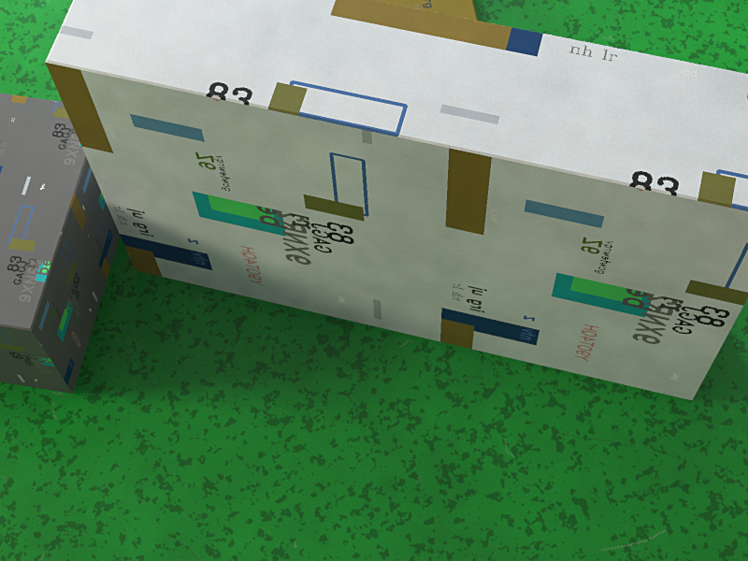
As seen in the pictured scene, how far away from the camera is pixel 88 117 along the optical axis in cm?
54.4

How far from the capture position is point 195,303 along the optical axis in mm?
671

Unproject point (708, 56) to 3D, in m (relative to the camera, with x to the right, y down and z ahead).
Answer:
(0.188, -0.126, 0.730)

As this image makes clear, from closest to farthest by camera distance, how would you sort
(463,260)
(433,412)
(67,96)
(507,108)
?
(507,108)
(67,96)
(463,260)
(433,412)

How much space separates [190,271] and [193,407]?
0.228 feet

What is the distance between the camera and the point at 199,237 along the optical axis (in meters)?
0.621

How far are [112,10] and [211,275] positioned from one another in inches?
6.85

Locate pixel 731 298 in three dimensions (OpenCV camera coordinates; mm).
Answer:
(148, 8, 537)

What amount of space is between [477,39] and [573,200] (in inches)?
2.92

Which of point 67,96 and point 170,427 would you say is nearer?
point 67,96

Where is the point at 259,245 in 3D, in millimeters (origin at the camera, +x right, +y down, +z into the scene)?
(-54, -17, 612)

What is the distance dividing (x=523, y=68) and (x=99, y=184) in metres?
0.211

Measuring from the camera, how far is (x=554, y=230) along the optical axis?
1.724ft

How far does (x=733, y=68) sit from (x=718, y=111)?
0.248 meters

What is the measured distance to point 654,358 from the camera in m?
0.608

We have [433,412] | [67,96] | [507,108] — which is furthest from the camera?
[433,412]

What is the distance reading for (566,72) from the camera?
19.82 inches

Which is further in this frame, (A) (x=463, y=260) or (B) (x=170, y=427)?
(B) (x=170, y=427)

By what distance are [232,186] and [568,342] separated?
0.582 feet

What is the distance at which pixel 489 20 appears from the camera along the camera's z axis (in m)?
0.745

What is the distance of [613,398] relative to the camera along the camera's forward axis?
0.642 m

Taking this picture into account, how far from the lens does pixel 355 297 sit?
2.088 feet

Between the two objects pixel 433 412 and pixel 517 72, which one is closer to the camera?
pixel 517 72
